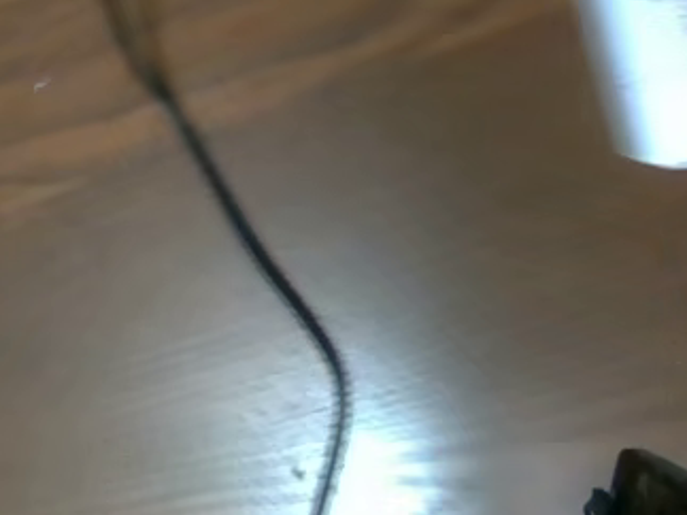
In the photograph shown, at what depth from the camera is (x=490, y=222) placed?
10.99 inches

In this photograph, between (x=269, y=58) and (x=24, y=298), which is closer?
(x=269, y=58)

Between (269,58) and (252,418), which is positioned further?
(252,418)

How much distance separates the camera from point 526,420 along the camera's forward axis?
0.984 feet

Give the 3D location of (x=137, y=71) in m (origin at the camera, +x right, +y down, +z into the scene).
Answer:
(-0.083, -0.074, 0.268)

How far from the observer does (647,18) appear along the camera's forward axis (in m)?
0.239

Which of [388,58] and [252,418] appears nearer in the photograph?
[388,58]

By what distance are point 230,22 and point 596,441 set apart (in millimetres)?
224

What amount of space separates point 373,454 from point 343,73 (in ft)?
0.530

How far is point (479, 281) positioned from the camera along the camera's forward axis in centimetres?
28.5

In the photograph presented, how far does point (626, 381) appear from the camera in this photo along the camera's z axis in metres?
0.294

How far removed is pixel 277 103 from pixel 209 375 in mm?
121

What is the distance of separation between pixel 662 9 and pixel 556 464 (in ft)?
0.587

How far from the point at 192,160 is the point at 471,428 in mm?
162

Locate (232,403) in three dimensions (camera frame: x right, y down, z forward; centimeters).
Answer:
(-5.0, 6.5, 30.3)

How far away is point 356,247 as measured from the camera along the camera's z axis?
283 mm

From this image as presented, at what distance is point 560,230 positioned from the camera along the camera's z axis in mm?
279

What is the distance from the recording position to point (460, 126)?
270 millimetres

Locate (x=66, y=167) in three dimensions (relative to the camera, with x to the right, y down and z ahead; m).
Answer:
(-0.117, -0.038, 0.278)

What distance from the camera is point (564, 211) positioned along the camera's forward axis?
0.278m

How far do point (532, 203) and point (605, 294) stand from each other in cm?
4.6
